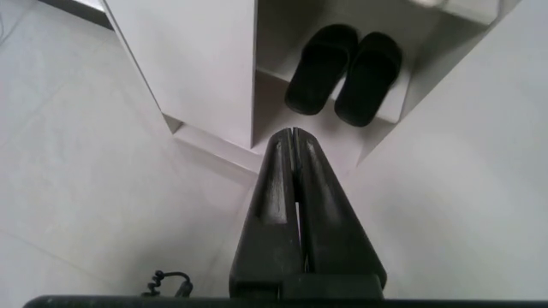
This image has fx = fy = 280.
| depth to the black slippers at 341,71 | 20.7 inches |
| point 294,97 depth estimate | 20.1 inches |
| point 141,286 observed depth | 27.5 inches |
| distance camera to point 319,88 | 20.1 inches |
